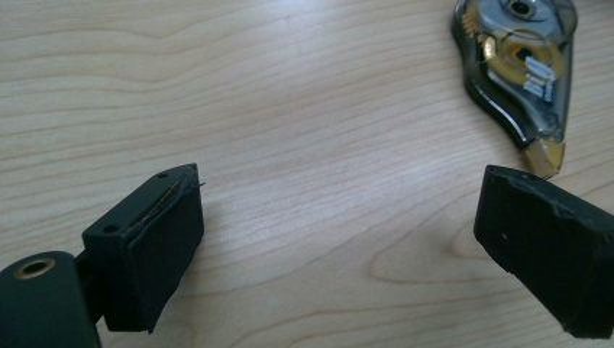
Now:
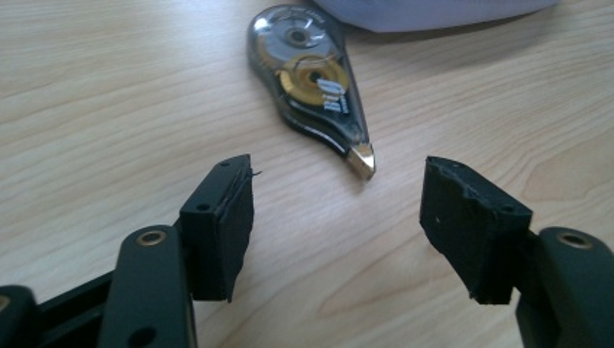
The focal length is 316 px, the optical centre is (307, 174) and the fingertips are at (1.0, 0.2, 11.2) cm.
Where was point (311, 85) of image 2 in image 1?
[517, 61]
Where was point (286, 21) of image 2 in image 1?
out of view
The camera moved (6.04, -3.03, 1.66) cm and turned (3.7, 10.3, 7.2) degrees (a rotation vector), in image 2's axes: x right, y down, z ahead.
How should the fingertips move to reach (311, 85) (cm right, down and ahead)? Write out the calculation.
Match in image 1: (517, 61)
Lens distortion: small
Corrected for the turn = (517, 61) rotated by (-3.7, -10.3, -7.2) degrees = (428, 73)
Disparity in x = 428 - 311 = 117 px
Pixels from centre = 428 - 307 = 121 px
Depth = (focal length * move right - pixels from centre * move ahead) / disparity = (316 * 6.04 - 121 * 1.66) / 117 = (1908.64 - 200.86) / 117 = 1707.78 / 117 = 14.6 cm
Right of the camera = (x - centre x) * depth / focal length = (311 - 307) * 14.6 / 316 = 0.2 cm
Down from the camera = (y - centre y) * depth / focal length = (85 - 174) * 14.6 / 316 = -4.1 cm
From the fingertips = (right, down, depth) - fingertips = (0.2, -4.1, 14.6) - (1.0, 0.2, 11.2) = (-0.8, -4.3, 3.4) cm
Between the fingers? no
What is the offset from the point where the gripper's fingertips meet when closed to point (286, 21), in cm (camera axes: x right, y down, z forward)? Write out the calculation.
Match in image 1: out of view, so can't triangulate
Estimated depth: about 16.2 cm
Right of the camera = (x - centre x) * depth / focal length = (286 - 307) * 16.2 / 316 = -1.1 cm
Down from the camera = (y - centre y) * depth / focal length = (21 - 174) * 16.2 / 316 = -7.8 cm
From the fingertips = (right, down, depth) - fingertips = (-1.1, -7.8, 16.2) - (1.0, 0.2, 11.2) = (-2.1, -8.0, 5.0) cm
Between the fingers? no
